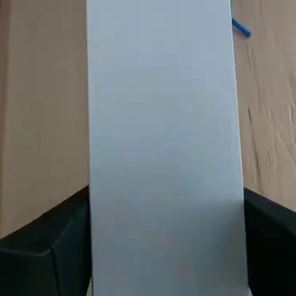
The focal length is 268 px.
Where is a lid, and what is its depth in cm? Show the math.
Pixel: (164, 148)
Edges: (89, 150), (239, 145)
Size in the image = sqrt((239 - 89)^2 + (150 - 145)^2) = 150 px
True size ≈ 4.5 cm
Distance = focal length * true size / size in the image = 268 * 4.5 / 150 = 8.0 cm
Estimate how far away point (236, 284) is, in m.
0.080
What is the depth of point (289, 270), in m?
0.067
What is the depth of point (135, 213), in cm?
7.8
